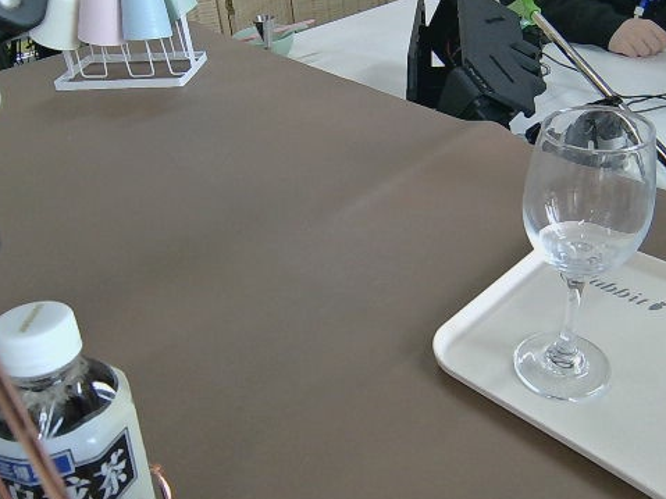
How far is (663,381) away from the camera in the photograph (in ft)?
1.519

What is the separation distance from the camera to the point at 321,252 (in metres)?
0.636

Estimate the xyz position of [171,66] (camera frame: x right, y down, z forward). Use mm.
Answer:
(-277, -315, 1105)

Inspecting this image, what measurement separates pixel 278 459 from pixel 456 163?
0.436m

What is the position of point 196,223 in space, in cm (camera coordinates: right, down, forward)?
(-14.8, -2.9, 70.2)

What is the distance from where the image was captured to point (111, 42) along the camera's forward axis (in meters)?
1.008

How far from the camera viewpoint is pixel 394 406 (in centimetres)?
47.0

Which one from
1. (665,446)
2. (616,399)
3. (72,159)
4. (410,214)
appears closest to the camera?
(665,446)

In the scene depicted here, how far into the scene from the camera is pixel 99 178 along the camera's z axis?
809mm

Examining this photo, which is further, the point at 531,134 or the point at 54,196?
the point at 531,134

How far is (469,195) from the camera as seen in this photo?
69.4cm

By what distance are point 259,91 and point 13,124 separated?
0.374 m

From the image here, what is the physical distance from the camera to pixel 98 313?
0.591m

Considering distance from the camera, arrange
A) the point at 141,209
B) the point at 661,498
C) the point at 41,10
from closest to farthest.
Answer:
the point at 41,10, the point at 661,498, the point at 141,209

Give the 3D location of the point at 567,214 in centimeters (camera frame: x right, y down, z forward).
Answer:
(13.9, -2.1, 37.9)

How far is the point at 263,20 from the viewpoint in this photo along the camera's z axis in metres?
1.299

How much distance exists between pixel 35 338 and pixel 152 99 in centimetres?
82.8

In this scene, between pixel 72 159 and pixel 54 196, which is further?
pixel 72 159

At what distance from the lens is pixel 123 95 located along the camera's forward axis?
1036 mm

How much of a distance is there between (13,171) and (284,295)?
18.73 inches

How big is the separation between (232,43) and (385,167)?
22.93 inches

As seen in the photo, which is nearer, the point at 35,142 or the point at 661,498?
the point at 661,498

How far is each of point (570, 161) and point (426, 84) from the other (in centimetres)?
63.4
